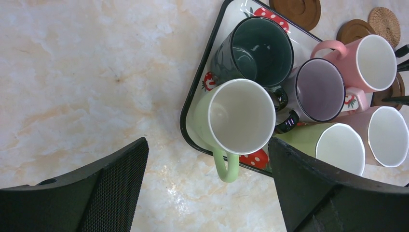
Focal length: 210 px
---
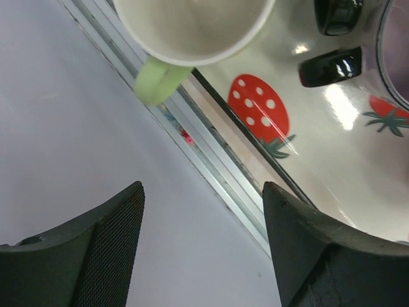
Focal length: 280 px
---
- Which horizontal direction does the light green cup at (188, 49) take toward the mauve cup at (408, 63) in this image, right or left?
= right
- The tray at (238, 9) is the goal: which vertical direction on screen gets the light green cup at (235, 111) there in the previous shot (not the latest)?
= up
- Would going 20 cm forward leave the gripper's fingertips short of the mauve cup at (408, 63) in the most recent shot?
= no
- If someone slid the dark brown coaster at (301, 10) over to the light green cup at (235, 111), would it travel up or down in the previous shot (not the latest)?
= down
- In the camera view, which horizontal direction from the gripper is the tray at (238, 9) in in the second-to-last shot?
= right
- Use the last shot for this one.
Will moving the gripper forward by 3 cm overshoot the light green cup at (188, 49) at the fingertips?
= no
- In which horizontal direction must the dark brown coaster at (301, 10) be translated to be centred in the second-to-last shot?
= left
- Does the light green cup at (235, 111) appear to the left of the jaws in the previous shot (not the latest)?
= no
